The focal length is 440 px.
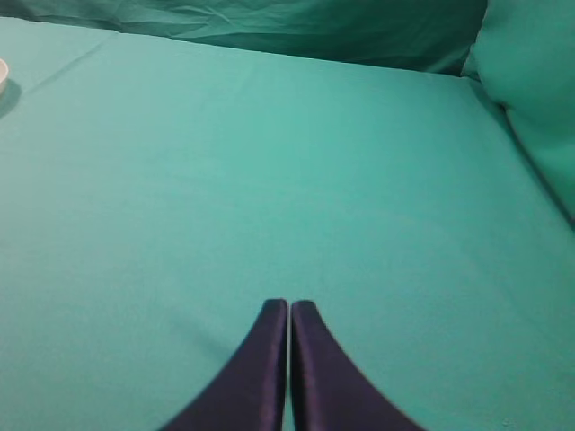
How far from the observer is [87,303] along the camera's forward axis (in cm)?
27.6

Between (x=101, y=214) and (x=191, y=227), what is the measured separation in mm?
70

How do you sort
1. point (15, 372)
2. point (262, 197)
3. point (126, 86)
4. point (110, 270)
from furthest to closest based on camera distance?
1. point (126, 86)
2. point (262, 197)
3. point (110, 270)
4. point (15, 372)

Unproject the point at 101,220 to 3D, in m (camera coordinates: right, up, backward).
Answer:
(-0.141, -0.016, -0.332)

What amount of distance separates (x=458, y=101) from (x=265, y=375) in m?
0.490

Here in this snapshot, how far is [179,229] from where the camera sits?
329 millimetres

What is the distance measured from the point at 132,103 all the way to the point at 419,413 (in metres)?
0.396

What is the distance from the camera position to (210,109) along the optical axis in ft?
1.547

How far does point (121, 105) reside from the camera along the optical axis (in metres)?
0.467

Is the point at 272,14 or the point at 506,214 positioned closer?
the point at 506,214

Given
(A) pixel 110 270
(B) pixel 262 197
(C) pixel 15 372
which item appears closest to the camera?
(C) pixel 15 372

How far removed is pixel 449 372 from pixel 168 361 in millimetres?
159

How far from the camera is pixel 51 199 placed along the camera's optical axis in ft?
1.139

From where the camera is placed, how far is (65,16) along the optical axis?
2.097 ft

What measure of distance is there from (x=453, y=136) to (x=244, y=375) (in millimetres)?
418

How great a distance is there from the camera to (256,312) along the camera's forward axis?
0.906 feet

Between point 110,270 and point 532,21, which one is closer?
point 110,270

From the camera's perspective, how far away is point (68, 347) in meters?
0.252

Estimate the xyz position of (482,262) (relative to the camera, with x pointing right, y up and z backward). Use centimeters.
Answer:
(13.9, -4.5, -31.8)

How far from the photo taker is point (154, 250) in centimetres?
31.2

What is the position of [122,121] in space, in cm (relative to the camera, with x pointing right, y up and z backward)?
(-16.6, 7.7, -44.2)

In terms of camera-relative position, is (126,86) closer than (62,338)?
No

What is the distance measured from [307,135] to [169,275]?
20.9cm
